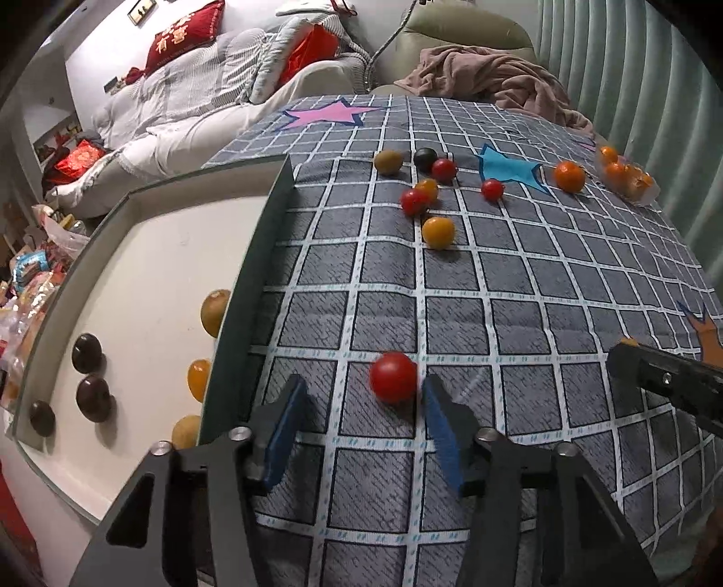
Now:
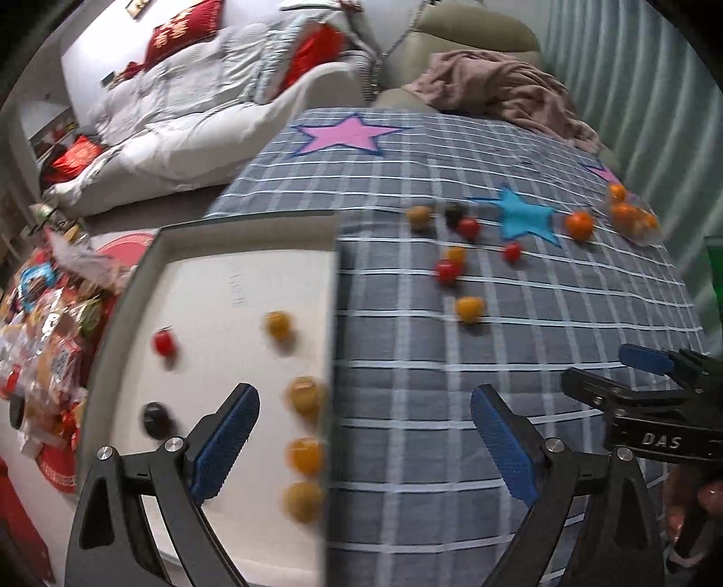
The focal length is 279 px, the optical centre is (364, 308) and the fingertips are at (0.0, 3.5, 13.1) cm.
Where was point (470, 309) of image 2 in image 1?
[438, 233]
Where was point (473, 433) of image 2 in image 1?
[444, 370]
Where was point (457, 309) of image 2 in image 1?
[423, 234]
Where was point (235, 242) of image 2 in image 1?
[197, 196]
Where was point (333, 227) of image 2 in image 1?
[288, 170]
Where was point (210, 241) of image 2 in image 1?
[174, 199]
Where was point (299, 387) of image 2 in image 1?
[209, 298]
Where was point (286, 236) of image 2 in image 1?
[246, 185]
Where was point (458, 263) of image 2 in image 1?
[428, 196]
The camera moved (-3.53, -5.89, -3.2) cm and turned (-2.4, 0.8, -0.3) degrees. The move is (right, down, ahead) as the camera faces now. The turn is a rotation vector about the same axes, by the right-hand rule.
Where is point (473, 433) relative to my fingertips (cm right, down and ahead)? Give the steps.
Same point in image 1: (444, 370)
Lens distortion: too large to triangulate
Estimated depth: about 16.5 cm
Right of the camera: about 7.4 cm
Down from the camera: about 8.4 cm
Offset = (right, down, depth) - fingertips = (7.4, 8.4, 16.5) - (0.0, 3.5, 13.1) = (7.4, 4.9, 3.4) cm
Is that point where the fingertips would close? no
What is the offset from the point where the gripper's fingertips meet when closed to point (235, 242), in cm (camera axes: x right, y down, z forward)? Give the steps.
Same point in image 1: (197, 196)
Lens distortion: too large to triangulate
Estimated depth: about 25.8 cm
Right of the camera: about -13.2 cm
Down from the camera: about -6.8 cm
Offset = (right, down, depth) - fingertips = (-13.2, -6.8, 25.8) - (0.0, 3.5, 13.1) = (-13.2, -10.3, 12.7) cm
Is that point where the fingertips would close? no
